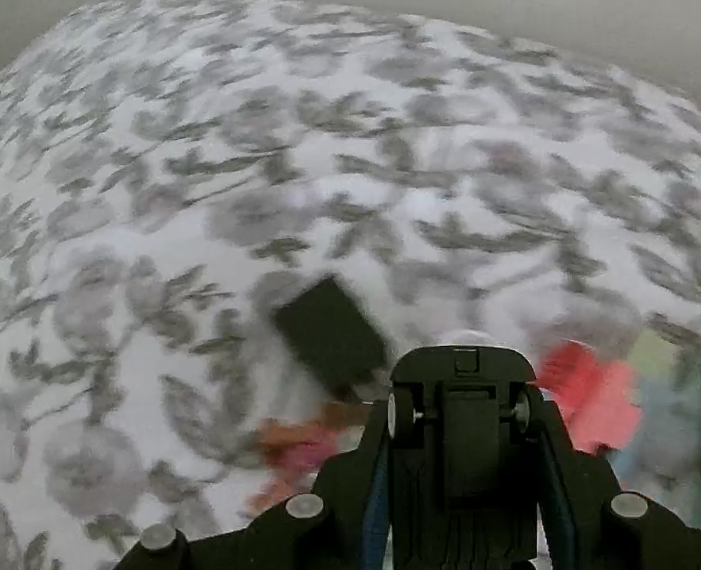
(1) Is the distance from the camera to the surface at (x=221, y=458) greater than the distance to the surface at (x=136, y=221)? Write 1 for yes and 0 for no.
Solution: 0
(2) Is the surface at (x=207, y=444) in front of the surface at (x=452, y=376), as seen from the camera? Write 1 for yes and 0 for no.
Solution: 0
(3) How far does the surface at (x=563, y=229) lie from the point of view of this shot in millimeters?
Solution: Looks like 282 millimeters.
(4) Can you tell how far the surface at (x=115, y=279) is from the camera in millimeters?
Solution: Looks like 298 millimeters.
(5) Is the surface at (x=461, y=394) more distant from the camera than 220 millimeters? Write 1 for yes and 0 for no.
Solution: 0
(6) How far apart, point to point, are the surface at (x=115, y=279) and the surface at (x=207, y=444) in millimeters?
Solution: Close to 132 millimeters.
